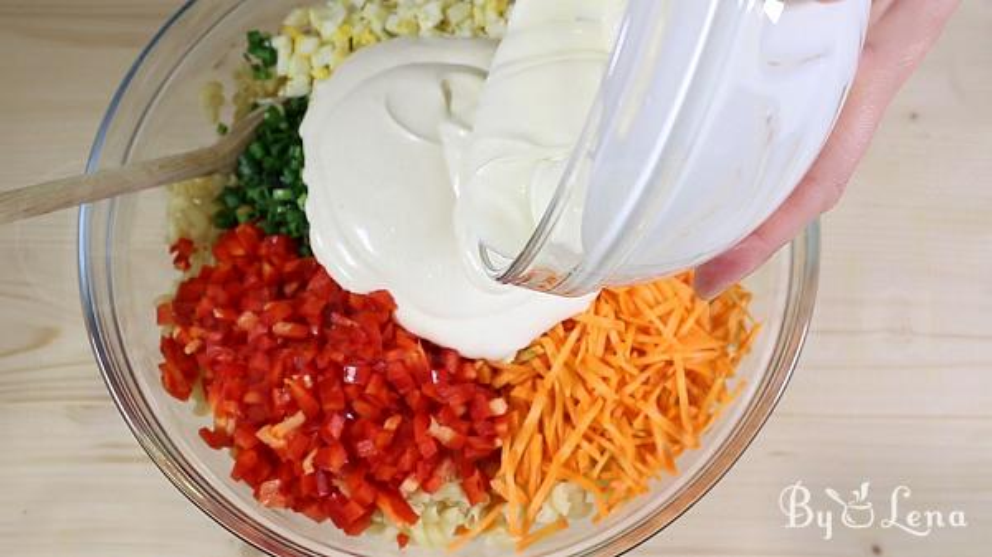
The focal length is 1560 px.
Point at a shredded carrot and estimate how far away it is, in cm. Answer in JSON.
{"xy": [615, 395], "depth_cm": 57.4}
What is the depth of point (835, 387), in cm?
62.7
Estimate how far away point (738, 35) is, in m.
0.423
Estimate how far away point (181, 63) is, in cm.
62.9
